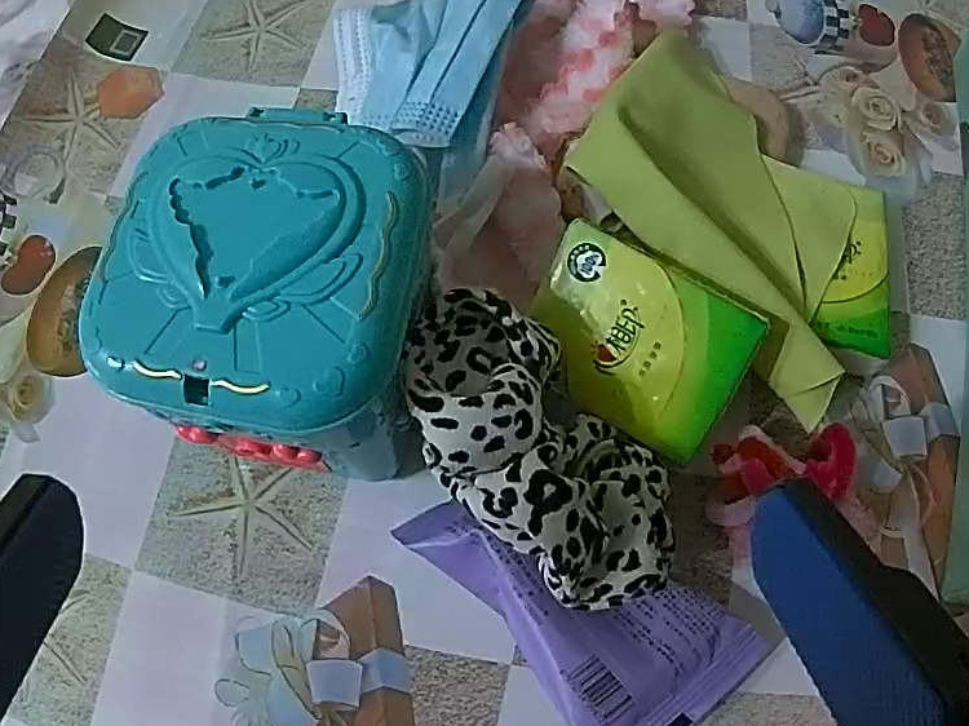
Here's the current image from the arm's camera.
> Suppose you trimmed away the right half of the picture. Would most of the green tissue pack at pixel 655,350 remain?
No.
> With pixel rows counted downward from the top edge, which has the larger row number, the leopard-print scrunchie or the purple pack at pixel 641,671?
The purple pack.
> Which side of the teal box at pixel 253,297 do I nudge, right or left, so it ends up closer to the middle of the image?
Left.
